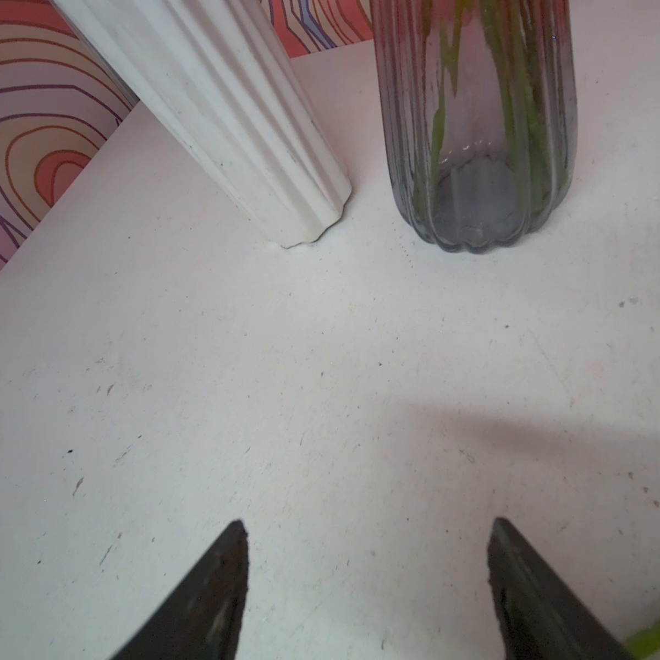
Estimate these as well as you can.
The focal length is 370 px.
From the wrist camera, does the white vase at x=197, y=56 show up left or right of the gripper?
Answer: Left.
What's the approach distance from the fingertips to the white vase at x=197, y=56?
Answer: 0.158m.
